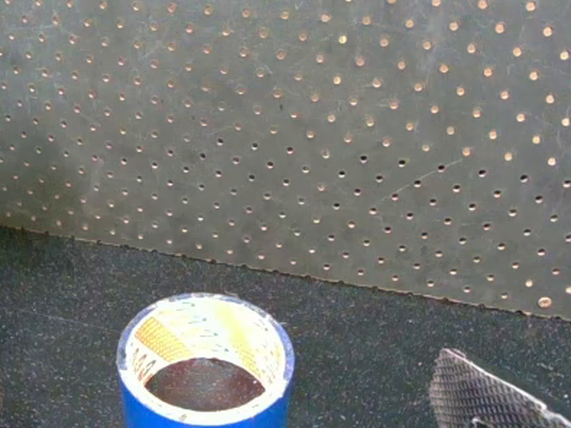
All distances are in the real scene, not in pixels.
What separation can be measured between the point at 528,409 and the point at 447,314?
0.988 feet

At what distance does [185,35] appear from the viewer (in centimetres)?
32.1

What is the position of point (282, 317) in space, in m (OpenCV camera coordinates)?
(-0.003, 0.074, 0.344)

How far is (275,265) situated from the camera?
1.265 feet

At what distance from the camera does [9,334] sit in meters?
0.29

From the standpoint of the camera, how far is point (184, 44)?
323 millimetres

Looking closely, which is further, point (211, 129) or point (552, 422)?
point (211, 129)

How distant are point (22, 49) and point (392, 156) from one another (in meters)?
0.29

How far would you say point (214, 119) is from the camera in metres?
0.34

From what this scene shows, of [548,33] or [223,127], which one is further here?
[223,127]

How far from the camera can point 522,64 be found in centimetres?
30.8

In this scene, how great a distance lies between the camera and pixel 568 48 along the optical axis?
11.91 inches

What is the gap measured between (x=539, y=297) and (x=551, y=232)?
0.170ft

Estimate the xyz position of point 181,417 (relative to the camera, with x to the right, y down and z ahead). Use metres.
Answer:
(-0.045, 0.088, 0.199)

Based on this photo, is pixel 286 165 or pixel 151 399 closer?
pixel 151 399

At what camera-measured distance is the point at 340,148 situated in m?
0.34

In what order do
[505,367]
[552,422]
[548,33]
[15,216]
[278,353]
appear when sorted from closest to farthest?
[552,422], [278,353], [548,33], [505,367], [15,216]

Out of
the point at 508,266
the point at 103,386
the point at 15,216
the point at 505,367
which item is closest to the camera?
the point at 103,386

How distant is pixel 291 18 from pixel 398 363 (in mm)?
234

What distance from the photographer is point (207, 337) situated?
0.922 ft

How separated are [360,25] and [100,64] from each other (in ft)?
0.61

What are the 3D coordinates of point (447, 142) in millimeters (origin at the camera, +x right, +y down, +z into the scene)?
(105, -47, 332)
